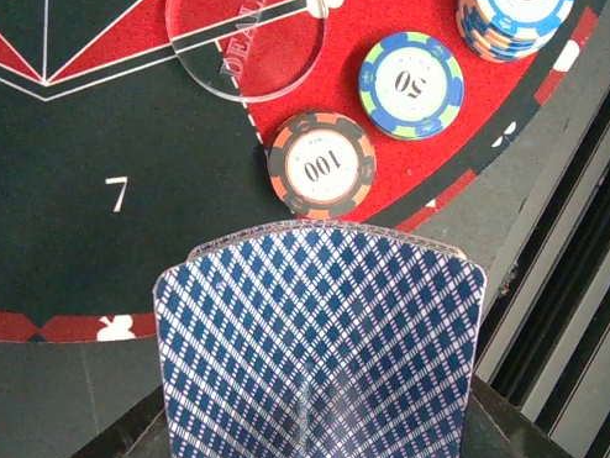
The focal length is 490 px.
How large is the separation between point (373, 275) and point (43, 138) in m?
0.16

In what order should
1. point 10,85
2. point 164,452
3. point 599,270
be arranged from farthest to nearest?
point 599,270, point 10,85, point 164,452

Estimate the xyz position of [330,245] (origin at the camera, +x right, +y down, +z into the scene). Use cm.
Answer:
(0.4, 0.3, 7.7)

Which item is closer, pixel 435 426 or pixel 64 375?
pixel 435 426

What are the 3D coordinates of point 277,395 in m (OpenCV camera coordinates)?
(-0.005, 0.028, 0.082)

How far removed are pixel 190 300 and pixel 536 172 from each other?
0.18 meters

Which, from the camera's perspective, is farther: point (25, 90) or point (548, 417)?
point (548, 417)

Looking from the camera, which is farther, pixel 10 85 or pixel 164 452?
pixel 10 85

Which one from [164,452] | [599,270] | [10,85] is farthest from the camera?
[599,270]

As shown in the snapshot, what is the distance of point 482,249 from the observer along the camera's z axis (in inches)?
8.03

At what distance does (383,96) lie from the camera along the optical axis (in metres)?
0.18

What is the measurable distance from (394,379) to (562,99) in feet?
0.57

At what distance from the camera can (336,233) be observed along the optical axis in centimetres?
7.6

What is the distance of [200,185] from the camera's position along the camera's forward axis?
0.19 meters

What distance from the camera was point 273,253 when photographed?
7.6 cm

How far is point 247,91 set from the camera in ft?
0.62

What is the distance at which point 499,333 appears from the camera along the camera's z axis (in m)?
0.21

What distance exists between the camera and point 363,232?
2.99 inches

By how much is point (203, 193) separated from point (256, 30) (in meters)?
0.07

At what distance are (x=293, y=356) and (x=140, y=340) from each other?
0.13 m

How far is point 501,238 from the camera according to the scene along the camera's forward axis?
20.5cm

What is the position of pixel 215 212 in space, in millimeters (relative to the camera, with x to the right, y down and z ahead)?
(-35, -6, 193)
